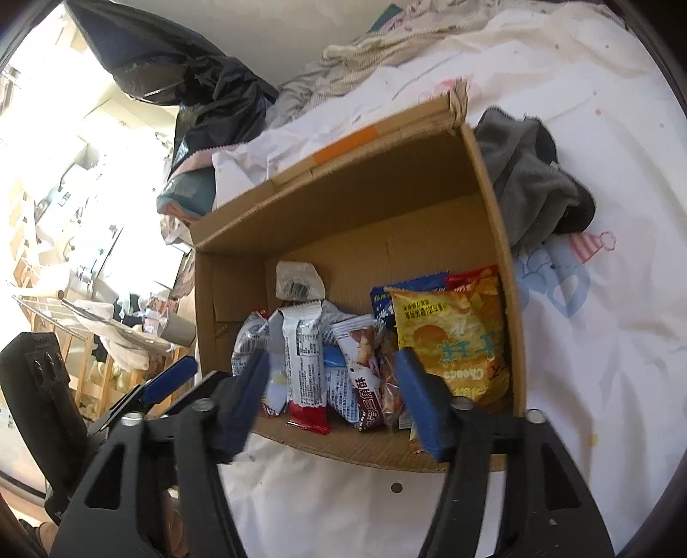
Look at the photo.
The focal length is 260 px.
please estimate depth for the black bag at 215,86 67.9 cm
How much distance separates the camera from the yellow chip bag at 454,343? 13.7 cm
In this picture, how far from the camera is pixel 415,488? 16.6 cm
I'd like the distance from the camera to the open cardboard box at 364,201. 20.3 cm
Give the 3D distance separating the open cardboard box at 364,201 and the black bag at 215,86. 92.1 cm
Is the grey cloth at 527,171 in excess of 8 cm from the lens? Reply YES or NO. YES
